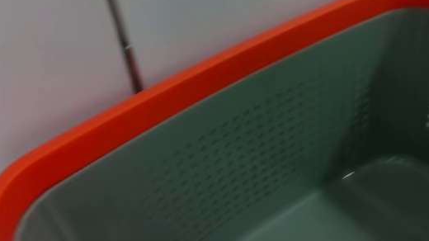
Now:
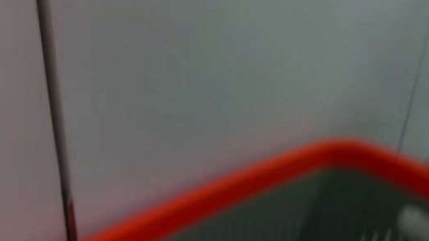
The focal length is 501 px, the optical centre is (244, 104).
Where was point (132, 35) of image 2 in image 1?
out of view
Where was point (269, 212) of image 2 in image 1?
[335, 61]
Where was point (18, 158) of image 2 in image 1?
[71, 1]
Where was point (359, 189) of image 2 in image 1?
out of view
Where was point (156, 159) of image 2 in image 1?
[211, 4]
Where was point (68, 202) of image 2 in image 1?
[129, 49]
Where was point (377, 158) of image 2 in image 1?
out of view
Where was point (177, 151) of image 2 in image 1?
out of view
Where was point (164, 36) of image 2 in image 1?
out of view
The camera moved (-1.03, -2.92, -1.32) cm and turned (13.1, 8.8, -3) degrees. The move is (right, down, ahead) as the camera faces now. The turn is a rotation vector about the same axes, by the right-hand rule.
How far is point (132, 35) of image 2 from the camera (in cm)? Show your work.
Same point in image 1: out of view, so can't triangulate
Estimated depth ≈ 28.7 cm
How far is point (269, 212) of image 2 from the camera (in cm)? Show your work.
Same point in image 1: (335, 61)
Lens distortion: small
Corrected for the turn = (335, 61) rotated by (-13.1, -8.8, 3) degrees = (256, 179)
Disparity in y = 179 - 212 = -33 px
Pixels from centre = 179 - 104 = 75 px
Depth = (focal length · move down - pixels from centre · move ahead) / disparity = (501 · (-2.92) - 75 · (-1.32)) / (-33) = (-1462.92 - (-99)) / (-33) = -1363.92 / (-33) = 41.3 cm
